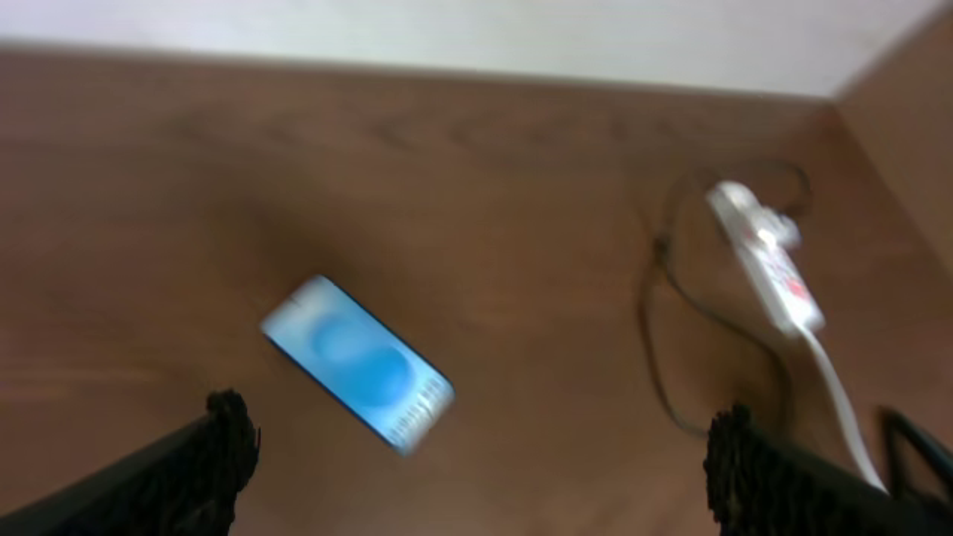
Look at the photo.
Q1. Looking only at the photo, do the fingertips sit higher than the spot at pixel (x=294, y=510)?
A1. yes

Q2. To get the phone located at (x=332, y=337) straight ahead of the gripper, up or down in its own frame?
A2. down

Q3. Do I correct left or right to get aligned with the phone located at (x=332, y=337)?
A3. left

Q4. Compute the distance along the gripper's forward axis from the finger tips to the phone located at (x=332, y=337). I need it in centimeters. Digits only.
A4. 28.1

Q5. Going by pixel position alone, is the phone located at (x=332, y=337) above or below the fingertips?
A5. above

